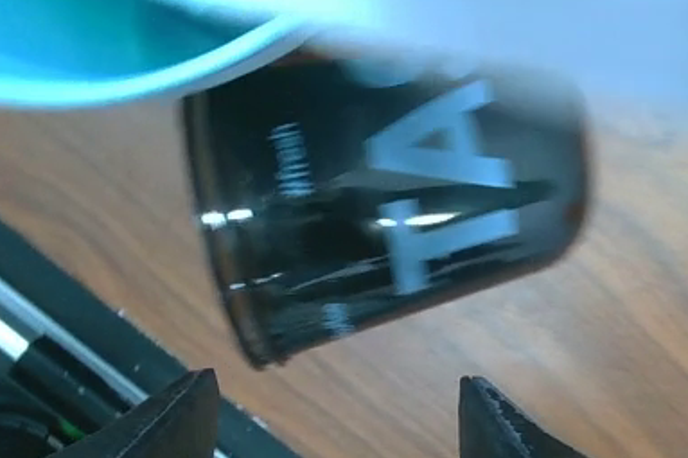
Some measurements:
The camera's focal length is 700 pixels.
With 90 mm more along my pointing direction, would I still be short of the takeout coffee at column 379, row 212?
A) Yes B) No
B) No
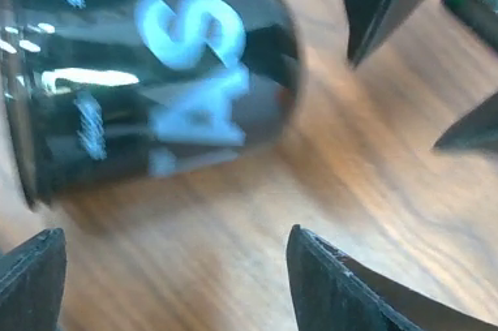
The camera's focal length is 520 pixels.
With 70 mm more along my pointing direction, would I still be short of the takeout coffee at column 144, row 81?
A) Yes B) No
B) No
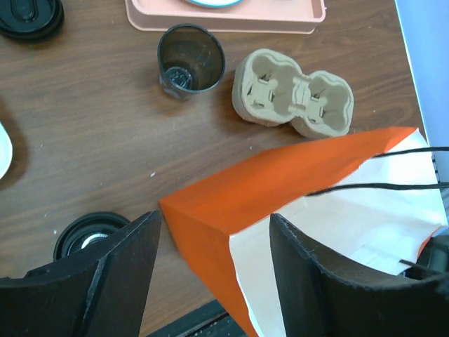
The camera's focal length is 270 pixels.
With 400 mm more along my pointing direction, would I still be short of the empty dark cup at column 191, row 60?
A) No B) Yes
A) No
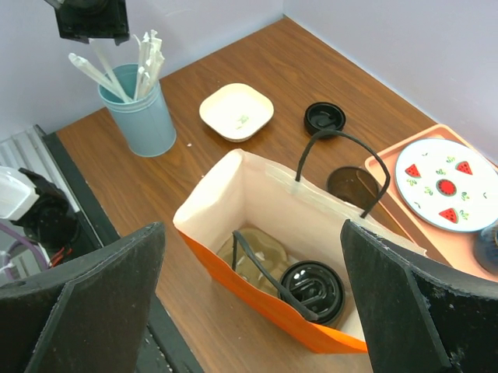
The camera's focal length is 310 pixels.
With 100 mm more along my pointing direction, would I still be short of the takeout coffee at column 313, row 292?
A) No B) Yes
A) No
